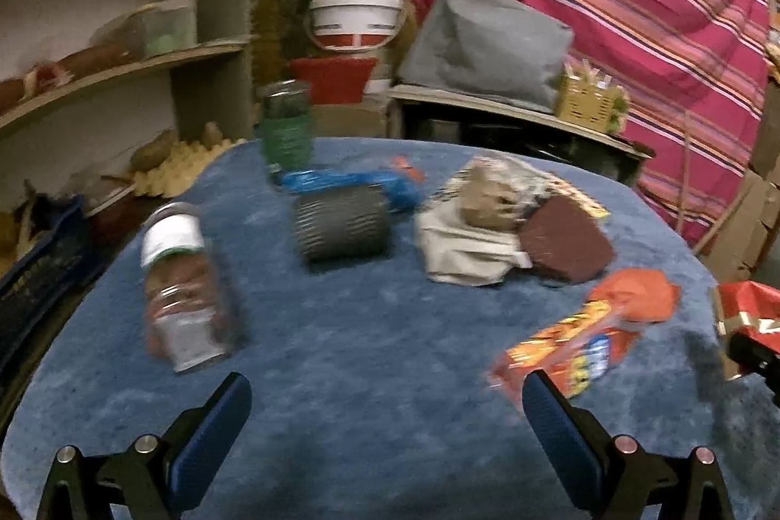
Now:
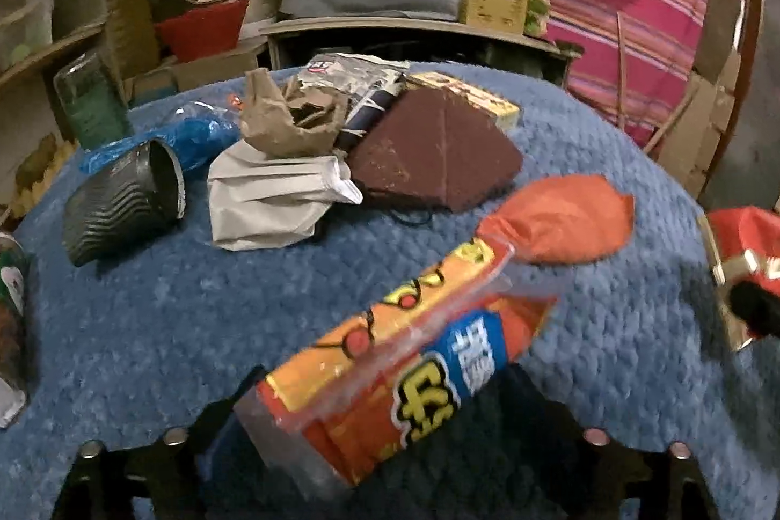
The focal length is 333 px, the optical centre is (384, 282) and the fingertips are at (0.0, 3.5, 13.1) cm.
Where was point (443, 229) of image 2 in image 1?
[567, 292]
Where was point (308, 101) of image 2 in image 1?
[502, 195]
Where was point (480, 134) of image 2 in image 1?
[592, 233]
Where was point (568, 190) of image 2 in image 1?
[640, 278]
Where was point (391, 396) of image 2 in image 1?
[569, 366]
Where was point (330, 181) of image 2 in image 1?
[513, 250]
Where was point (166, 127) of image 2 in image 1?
[365, 172]
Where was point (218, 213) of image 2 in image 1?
[438, 253]
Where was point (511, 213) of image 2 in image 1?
[607, 288]
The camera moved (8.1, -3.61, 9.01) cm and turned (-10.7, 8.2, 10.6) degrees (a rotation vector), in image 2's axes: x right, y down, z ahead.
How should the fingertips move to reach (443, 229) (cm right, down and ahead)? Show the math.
Same point in image 1: (567, 292)
Lens distortion: too large to triangulate
Depth ≈ 17.4 cm
Right of the camera = (x - centre x) × depth / focal length = (443 - 384) × 17.4 / 333 = 3.1 cm
Down from the camera = (y - centre y) × depth / focal length = (229 - 282) × 17.4 / 333 = -2.8 cm
Offset = (right, down, depth) - fingertips = (3.1, -2.8, 17.4) - (0.0, 3.5, 13.1) = (3.1, -6.3, 4.3) cm
Between the fingers? no
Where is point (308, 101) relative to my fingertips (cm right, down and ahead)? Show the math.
Same point in image 1: (502, 195)
Lens distortion: too large to triangulate
Depth ≈ 14.8 cm
Right of the camera ≈ -3.9 cm
Down from the camera ≈ -9.2 cm
Offset = (right, down, depth) - fingertips = (-3.9, -9.2, 14.8) - (0.0, 3.5, 13.1) = (-3.9, -12.7, 1.7) cm
Between the fingers? no
